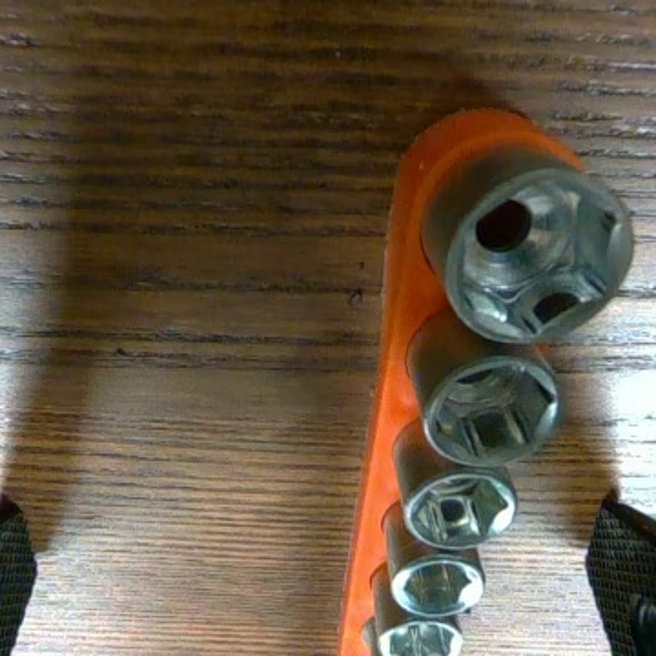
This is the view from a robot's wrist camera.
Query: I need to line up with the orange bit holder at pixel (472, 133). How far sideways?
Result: 1.6 cm right
